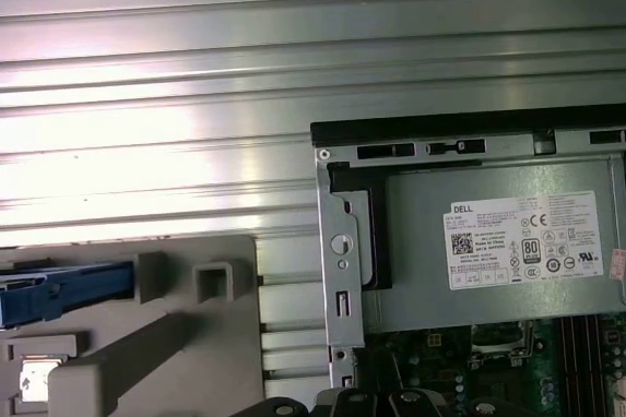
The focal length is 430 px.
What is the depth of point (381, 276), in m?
0.200
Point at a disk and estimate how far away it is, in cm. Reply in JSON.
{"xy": [66, 293], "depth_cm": 24.6}
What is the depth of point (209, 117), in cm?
37.2
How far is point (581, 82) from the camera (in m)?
0.382
